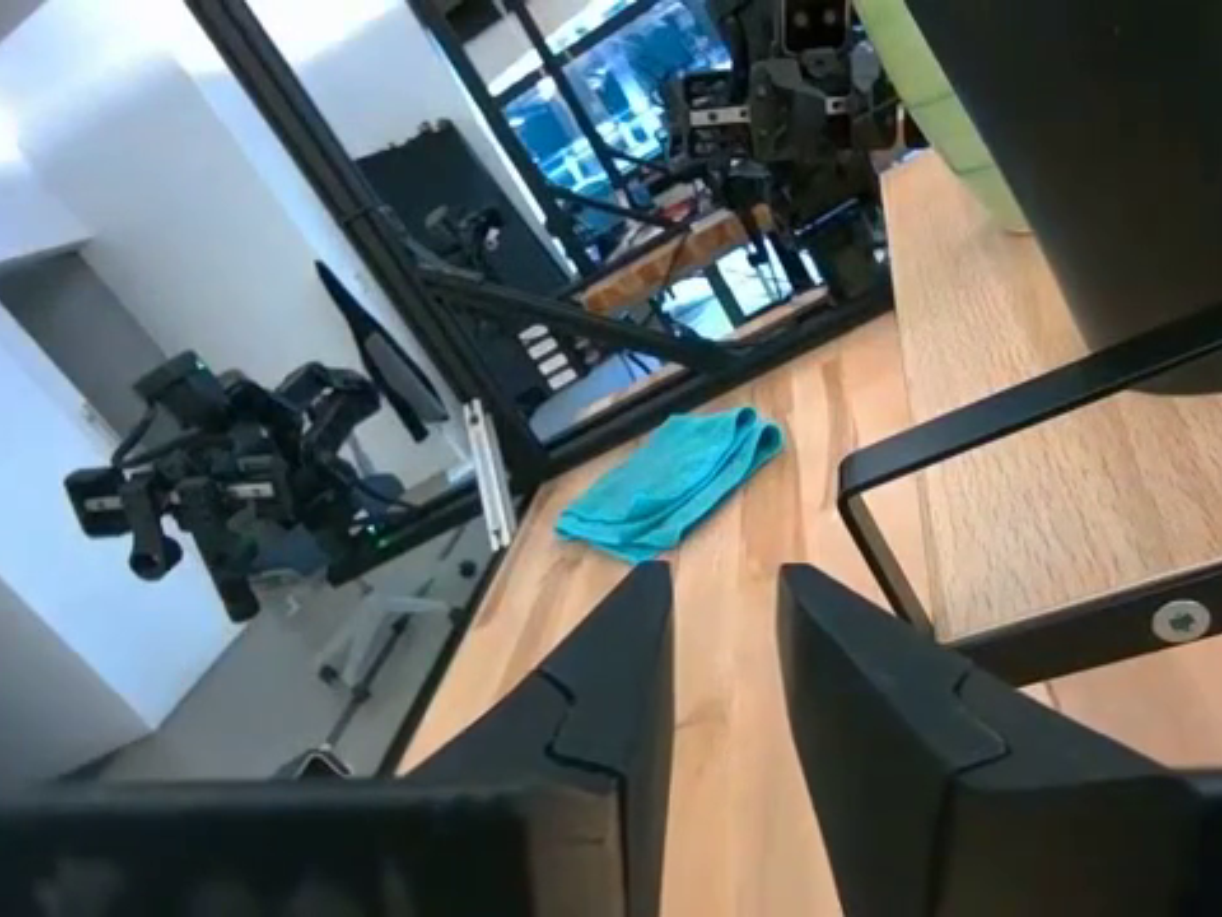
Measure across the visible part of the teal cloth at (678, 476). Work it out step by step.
True size: about 15.7 cm
Edge pixels: (597, 547), (754, 410)
Size in pixels = sqrt((754 - 597)^2 + (547 - 410)^2) = 208 px
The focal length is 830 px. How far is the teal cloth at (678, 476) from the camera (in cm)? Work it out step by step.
Depth = focal length * true size / size in pixels = 830 * 15.7 / 208 = 62.6 cm
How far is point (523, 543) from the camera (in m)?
0.717
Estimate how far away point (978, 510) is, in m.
0.154
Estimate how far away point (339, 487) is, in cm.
89.1
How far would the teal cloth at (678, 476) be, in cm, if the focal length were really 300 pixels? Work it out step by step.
Depth = focal length * true size / size in pixels = 300 * 15.7 / 208 = 22.6 cm
